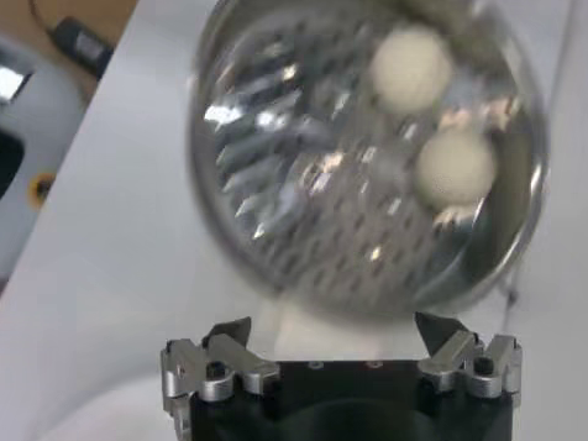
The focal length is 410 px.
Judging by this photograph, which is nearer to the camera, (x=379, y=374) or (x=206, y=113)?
(x=379, y=374)

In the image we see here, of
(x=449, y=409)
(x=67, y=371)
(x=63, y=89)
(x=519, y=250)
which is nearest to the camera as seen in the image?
(x=449, y=409)

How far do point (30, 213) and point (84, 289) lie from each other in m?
0.567

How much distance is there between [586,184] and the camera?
1.748ft

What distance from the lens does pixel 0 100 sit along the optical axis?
90.1cm

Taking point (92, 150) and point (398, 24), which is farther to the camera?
point (92, 150)

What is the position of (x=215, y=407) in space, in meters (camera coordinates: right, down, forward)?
(-0.027, 0.064, 0.140)

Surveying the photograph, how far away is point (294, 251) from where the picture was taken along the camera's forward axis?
34.9 centimetres

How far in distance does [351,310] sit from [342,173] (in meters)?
0.133

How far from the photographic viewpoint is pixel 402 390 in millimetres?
145

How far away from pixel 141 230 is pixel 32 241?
0.106m

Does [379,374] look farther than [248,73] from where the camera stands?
No

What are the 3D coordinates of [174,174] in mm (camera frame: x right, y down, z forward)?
(-137, -52, 478)

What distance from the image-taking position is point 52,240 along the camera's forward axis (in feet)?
1.439

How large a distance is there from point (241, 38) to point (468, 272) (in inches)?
10.76

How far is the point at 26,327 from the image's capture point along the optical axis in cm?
42.2

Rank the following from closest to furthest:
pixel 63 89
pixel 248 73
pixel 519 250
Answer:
pixel 519 250 < pixel 248 73 < pixel 63 89

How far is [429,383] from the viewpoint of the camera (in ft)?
0.484

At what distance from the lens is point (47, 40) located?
1.132m

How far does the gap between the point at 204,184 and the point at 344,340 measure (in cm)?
15.6

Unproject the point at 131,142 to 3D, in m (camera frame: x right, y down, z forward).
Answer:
(-0.183, -0.088, 0.472)

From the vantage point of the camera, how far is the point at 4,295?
0.422m

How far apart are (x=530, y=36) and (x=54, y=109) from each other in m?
0.955
